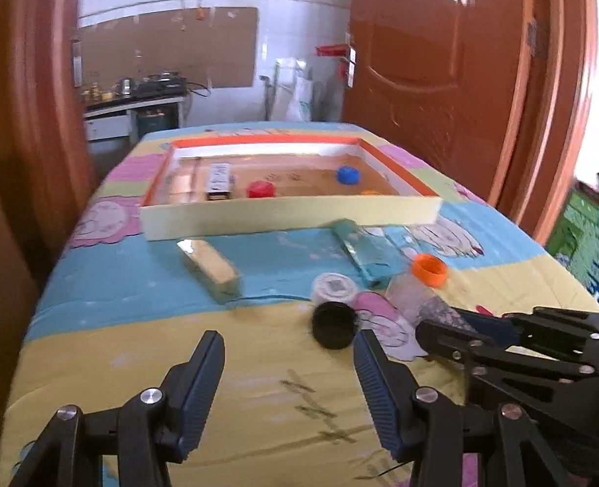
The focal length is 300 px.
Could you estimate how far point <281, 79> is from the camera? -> about 211.1 centimeters
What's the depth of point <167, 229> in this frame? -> about 24.1 centimeters
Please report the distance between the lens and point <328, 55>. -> about 162.8 centimeters
